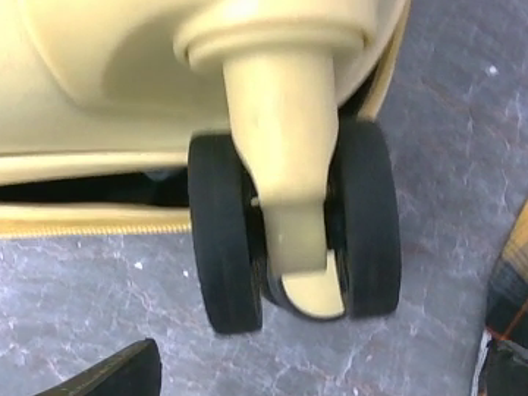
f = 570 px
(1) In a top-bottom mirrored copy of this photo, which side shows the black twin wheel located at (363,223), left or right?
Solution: Right
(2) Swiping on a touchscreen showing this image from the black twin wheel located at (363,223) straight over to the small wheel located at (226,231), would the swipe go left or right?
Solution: Left
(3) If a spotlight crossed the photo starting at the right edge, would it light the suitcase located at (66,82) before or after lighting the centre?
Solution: After
